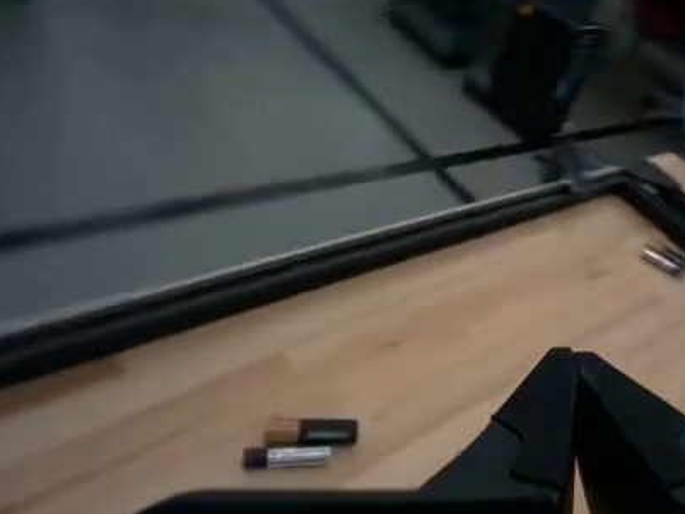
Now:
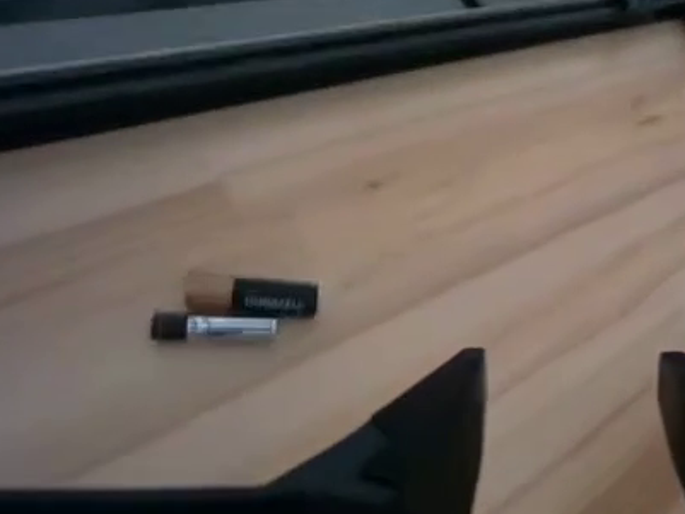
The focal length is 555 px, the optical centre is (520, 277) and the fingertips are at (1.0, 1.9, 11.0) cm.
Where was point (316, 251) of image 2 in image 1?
[354, 396]
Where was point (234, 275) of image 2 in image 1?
[299, 418]
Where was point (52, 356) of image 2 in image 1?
[176, 484]
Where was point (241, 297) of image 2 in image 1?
[305, 433]
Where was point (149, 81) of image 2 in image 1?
[235, 286]
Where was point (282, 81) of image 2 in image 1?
[318, 278]
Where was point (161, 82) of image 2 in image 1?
[243, 287]
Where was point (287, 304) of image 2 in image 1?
[338, 435]
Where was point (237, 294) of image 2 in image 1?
[302, 431]
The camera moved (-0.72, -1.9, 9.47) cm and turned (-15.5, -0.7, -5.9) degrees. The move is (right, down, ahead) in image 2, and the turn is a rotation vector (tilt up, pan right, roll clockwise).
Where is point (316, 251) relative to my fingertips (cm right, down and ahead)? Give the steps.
Match in image 1: (354, 396)
Lens distortion: small
Without the rotation = (354, 396) rotated by (15.5, 0.7, 5.9) degrees = (361, 227)
Shift in x = 361 - 316 = 45 px
Pixels from centre = 361 - 520 = -159 px
Depth = (focal length * move right - pixels from centre * move ahead) / shift = (555 * (-0.72) - (-159) * 9.47) / 45 = (-399.6 - (-1505.73)) / 45 = 1106.13 / 45 = 24.6 cm
Right of the camera = (x - centre x) * depth / focal length = (316 - 520) * 24.6 / 555 = -9.0 cm
Down from the camera = (y - centre y) * depth / focal length = (251 - 277) * 24.6 / 555 = -1.2 cm
Offset = (right, down, depth) - fingertips = (-9.0, -1.2, 24.6) - (1.0, 1.9, 11.0) = (-10.0, -3.1, 13.6) cm
Would the fingertips close on that exact spot? no
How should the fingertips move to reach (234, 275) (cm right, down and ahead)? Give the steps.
Match in image 1: (299, 418)
Lens distortion: small
Without the rotation = (299, 418) rotated by (15.5, 0.7, 5.9) degrees = (307, 243)
Shift in x = 307 - 234 = 73 px
Pixels from centre = 307 - 520 = -213 px
Depth = (focal length * move right - pixels from centre * move ahead) / shift = (555 * (-0.72) - (-213) * 9.47) / 73 = (-399.6 - (-2017.11)) / 73 = 1617.51 / 73 = 22.2 cm
Right of the camera = (x - centre x) * depth / focal length = (234 - 520) * 22.2 / 555 = -11.4 cm
Down from the camera = (y - centre y) * depth / focal length = (275 - 277) * 22.2 / 555 = -0.1 cm
Offset = (right, down, depth) - fingertips = (-11.4, -0.1, 22.2) - (1.0, 1.9, 11.0) = (-12.4, -2.0, 11.2) cm
Would the fingertips close on that exact spot? no
